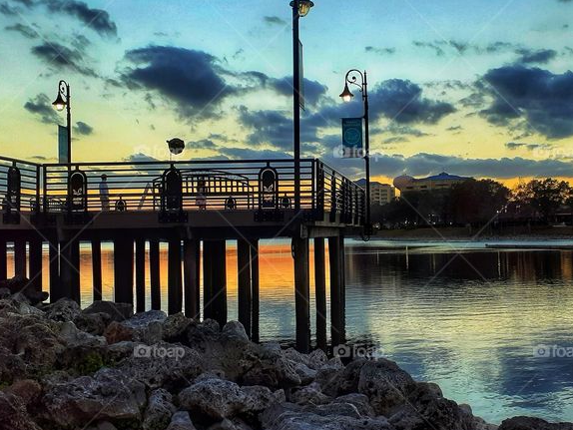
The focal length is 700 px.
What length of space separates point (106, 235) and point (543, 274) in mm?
35106

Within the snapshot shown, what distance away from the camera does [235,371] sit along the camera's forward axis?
1225 cm

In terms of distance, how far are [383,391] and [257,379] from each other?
8.62 feet

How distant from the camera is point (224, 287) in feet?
75.8

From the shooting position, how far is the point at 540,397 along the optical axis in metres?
15.3

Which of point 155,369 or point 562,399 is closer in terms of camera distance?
point 155,369

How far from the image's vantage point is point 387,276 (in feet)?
168

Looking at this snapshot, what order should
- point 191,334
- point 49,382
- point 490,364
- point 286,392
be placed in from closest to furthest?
1. point 49,382
2. point 286,392
3. point 191,334
4. point 490,364

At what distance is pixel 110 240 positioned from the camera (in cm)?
2268

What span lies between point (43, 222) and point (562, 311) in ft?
67.6

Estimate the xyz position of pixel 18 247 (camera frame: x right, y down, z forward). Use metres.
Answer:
(-10.24, 1.27, 27.75)

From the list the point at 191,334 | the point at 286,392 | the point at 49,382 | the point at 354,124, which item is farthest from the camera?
the point at 354,124

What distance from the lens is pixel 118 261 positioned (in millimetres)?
22515

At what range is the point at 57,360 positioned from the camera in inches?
423

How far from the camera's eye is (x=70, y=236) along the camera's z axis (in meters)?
21.5

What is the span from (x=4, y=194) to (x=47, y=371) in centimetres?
1330

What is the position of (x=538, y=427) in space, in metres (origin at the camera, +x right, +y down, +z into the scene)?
(2.91, 2.46, 7.90)

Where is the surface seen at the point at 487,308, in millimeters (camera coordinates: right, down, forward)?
(8873, 4148, 30327)

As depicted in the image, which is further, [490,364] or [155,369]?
[490,364]

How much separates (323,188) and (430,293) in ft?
61.4

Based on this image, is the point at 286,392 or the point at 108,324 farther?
the point at 108,324

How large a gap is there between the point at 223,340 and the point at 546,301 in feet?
76.4

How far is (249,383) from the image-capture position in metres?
11.7
